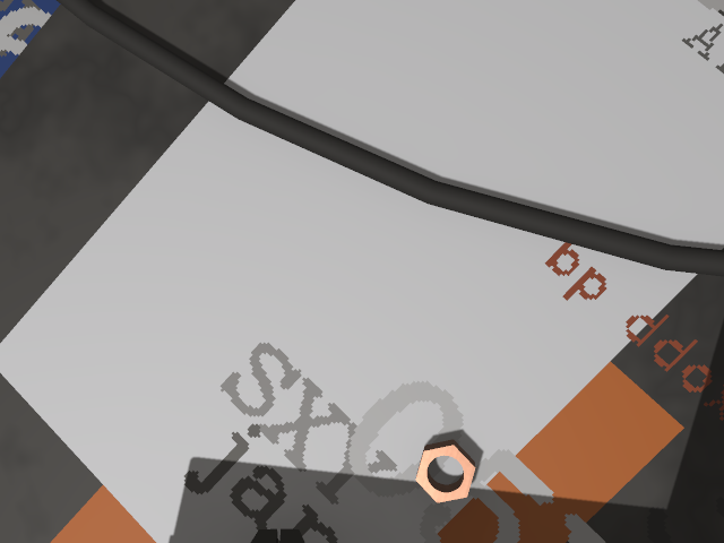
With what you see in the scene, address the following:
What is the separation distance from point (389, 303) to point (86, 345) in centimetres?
6.4

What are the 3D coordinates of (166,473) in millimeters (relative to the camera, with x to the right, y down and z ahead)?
(-40, 41, 139)

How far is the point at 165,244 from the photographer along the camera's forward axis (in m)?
0.140

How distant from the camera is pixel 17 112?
5.71 inches

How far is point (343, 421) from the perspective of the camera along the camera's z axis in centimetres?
13.5

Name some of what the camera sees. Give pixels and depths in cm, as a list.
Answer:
- nut [437,488]: 12.8 cm

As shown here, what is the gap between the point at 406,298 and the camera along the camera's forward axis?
0.134 metres

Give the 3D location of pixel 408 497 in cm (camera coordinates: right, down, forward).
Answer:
(0.9, 4.3, 13.3)

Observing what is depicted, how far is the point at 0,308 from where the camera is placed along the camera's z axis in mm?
145

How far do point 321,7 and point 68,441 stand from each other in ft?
0.340

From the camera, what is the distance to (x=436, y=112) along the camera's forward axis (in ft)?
0.438

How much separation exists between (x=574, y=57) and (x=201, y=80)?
0.071 metres

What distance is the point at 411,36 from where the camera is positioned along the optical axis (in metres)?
0.134

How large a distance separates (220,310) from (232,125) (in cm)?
3.8

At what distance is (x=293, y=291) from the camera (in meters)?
0.136
